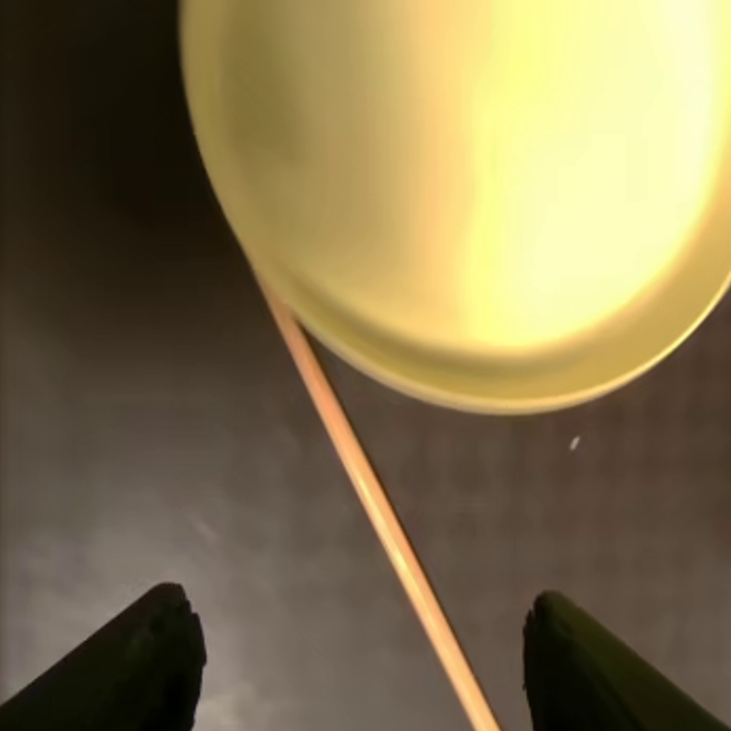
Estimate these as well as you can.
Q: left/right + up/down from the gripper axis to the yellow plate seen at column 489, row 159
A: right by 4.0 centimetres; up by 4.1 centimetres
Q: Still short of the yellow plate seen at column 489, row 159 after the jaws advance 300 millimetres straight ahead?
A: no
